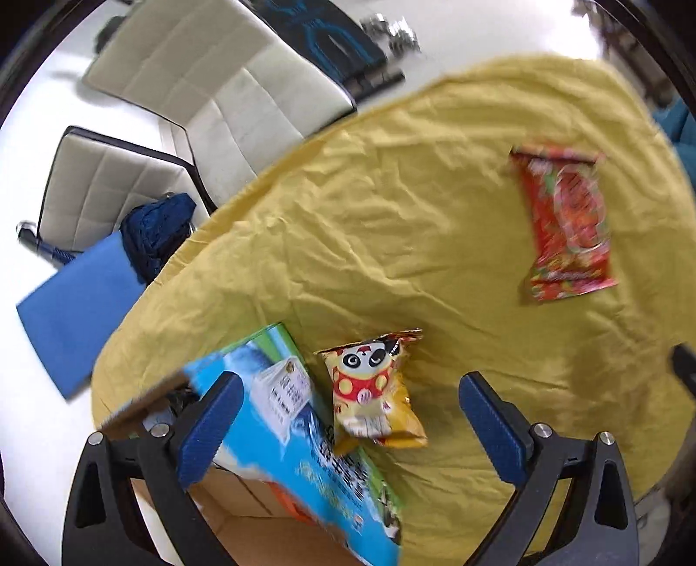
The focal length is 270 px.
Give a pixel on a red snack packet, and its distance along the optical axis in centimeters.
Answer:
[566,222], 11.8 centimeters

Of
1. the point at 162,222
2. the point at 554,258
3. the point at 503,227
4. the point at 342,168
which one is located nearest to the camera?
the point at 554,258

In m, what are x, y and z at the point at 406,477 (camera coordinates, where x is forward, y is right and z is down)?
(0.207, 0.054, 0.174)

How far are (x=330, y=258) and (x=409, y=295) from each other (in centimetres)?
6.0

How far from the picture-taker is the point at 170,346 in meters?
0.236

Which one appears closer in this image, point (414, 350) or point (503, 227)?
point (503, 227)

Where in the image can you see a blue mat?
(74, 305)

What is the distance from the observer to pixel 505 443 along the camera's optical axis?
0.213ft

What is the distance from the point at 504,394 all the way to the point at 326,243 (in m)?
0.178

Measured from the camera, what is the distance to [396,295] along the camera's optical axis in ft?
0.586

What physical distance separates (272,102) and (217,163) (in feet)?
0.679

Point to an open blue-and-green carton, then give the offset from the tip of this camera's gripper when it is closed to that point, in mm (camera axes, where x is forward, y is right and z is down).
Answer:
[300, 431], offset (29, -33, 57)

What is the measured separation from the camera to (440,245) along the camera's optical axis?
16.7 centimetres

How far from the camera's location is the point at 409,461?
204 mm

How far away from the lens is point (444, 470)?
0.641ft

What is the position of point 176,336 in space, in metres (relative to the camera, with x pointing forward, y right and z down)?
(0.230, -0.178, 0.042)

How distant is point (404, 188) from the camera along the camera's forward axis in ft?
0.544

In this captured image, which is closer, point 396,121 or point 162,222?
point 396,121

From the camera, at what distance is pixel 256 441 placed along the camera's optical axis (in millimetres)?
125

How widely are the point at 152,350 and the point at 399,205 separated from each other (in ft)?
1.016

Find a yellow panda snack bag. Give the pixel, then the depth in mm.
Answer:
(376,392), 161 mm
